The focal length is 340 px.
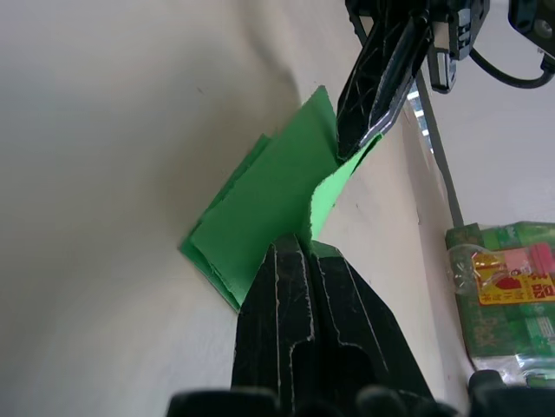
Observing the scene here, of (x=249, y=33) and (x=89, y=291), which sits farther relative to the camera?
(x=249, y=33)

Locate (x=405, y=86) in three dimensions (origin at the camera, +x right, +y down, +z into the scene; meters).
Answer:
(0.059, -0.055, 0.156)

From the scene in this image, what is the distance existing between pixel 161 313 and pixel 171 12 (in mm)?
113

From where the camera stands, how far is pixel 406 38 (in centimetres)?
15.0

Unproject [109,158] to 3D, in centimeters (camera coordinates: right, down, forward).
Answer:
(-4.7, -1.4, 9.6)

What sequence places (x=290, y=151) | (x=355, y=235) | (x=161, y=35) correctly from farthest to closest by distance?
(x=355, y=235)
(x=290, y=151)
(x=161, y=35)

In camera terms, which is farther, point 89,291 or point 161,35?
point 161,35

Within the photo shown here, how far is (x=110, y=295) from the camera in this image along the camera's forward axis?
0.087 metres

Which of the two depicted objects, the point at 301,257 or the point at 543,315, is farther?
the point at 543,315

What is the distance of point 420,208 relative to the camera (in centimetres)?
42.6

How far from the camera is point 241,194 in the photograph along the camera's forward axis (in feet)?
0.433

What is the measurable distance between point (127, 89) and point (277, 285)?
81 millimetres

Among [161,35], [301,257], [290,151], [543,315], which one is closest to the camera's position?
[301,257]

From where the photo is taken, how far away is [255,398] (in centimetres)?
4.6

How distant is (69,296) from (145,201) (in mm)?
33

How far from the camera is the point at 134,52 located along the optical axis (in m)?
0.113

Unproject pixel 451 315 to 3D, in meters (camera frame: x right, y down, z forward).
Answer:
(0.219, 0.137, 0.423)

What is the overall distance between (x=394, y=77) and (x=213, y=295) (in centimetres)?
12.0

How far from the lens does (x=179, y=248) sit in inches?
4.25

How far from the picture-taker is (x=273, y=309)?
64 mm

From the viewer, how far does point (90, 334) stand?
8.1 centimetres

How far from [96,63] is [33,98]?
0.079ft

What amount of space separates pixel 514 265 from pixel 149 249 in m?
0.445
